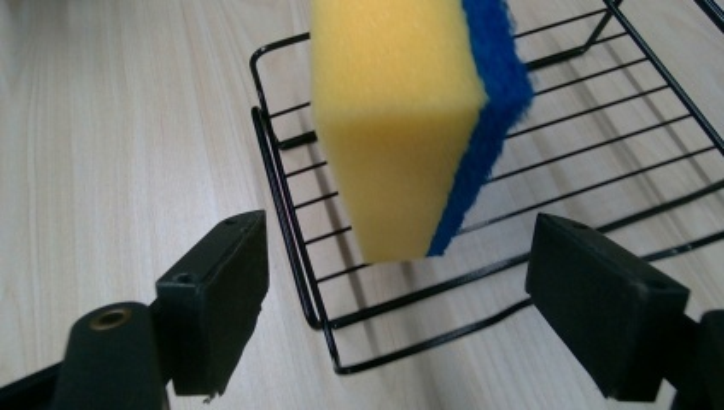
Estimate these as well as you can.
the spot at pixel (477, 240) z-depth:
19.1 cm
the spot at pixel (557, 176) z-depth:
19.9 cm
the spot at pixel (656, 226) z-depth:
18.7 cm
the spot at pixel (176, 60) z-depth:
24.8 cm
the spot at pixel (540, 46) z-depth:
22.7 cm
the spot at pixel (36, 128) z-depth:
23.7 cm
